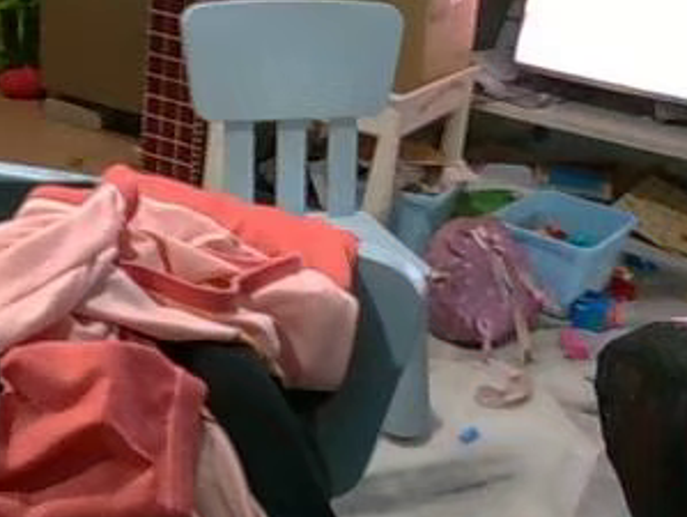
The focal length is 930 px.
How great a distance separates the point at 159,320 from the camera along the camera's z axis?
0.415 meters

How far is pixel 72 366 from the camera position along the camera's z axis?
0.319m

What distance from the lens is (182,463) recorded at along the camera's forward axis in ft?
1.037

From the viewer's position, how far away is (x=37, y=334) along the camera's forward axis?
38.6 cm

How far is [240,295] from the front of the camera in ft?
1.564

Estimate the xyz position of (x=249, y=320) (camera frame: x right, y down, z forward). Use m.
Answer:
(-0.048, 0.031, 0.464)

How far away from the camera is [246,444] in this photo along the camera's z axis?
0.389 meters

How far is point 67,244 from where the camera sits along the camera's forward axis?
0.419 meters

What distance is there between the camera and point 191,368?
405 mm

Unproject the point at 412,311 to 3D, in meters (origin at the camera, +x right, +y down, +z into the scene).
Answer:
(0.041, 0.033, 0.594)

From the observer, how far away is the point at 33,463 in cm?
29.4

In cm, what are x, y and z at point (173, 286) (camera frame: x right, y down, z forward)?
(-8.3, 1.3, 44.8)
